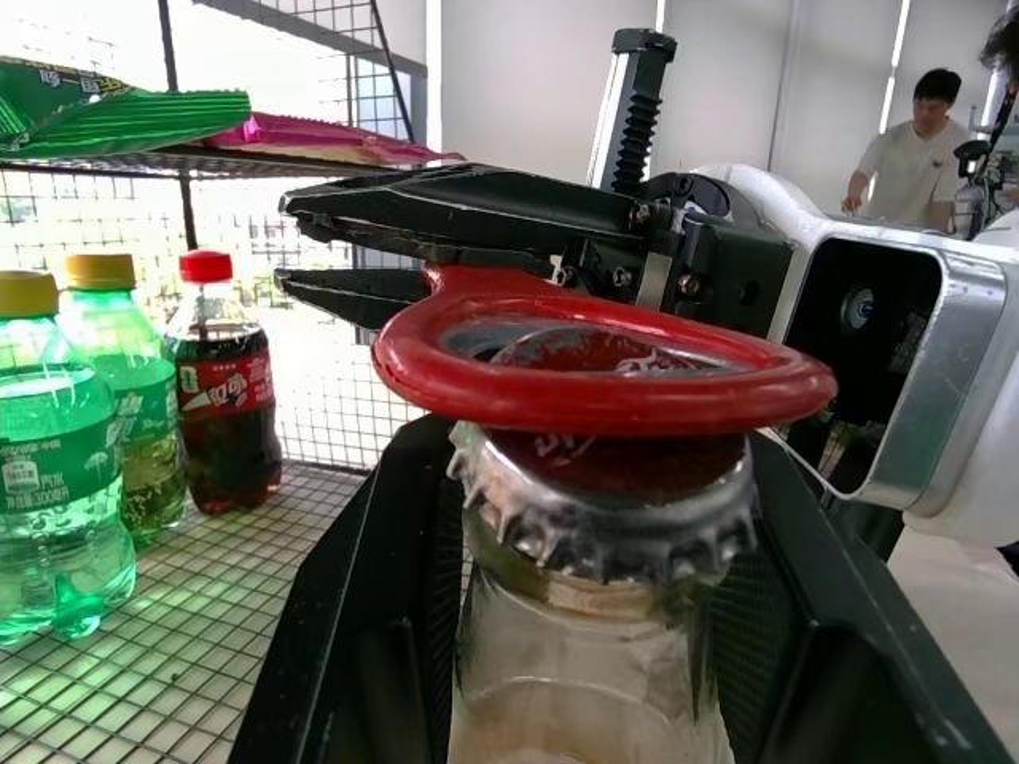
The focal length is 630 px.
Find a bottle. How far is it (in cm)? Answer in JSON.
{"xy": [217, 346], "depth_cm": 35.8}
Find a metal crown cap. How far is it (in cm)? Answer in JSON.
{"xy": [602, 484], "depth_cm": 6.1}
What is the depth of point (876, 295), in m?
0.107
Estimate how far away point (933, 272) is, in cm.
9.7
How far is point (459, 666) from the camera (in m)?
0.084
